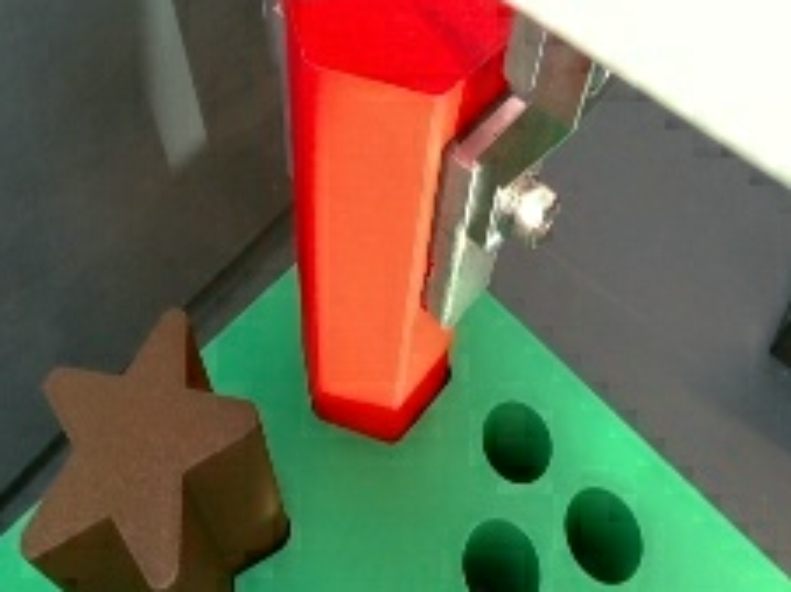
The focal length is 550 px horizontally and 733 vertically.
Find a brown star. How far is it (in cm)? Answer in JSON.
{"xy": [166, 492], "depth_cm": 11.8}
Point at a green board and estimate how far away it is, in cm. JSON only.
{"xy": [519, 579], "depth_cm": 17.4}
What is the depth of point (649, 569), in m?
0.155
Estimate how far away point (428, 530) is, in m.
0.164
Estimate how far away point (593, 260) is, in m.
0.271
